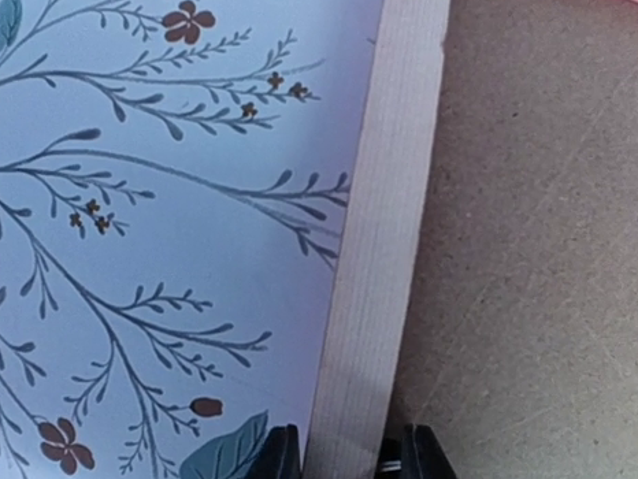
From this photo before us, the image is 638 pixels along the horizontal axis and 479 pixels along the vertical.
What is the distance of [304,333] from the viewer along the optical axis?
11.3 cm

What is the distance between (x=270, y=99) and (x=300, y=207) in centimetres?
2.9

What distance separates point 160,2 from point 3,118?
6.1 cm

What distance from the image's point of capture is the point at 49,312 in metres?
0.12

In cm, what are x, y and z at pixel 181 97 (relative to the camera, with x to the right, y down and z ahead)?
(-3.7, -3.7, 11.5)

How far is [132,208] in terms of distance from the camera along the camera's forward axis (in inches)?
4.54

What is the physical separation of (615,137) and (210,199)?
107 millimetres

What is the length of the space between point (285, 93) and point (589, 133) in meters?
0.08

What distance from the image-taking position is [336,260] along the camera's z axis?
0.11m

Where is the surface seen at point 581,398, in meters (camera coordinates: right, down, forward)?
(0.067, 0.043, 0.104)

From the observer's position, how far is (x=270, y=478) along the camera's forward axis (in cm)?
7.4

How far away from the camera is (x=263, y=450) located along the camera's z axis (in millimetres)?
83

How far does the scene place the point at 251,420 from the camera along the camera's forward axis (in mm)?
113

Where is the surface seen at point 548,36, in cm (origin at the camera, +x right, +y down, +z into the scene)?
(6.0, -5.3, 10.5)

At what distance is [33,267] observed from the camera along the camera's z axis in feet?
0.38

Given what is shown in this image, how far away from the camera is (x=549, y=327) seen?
10.4cm

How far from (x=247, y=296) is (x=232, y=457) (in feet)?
0.14
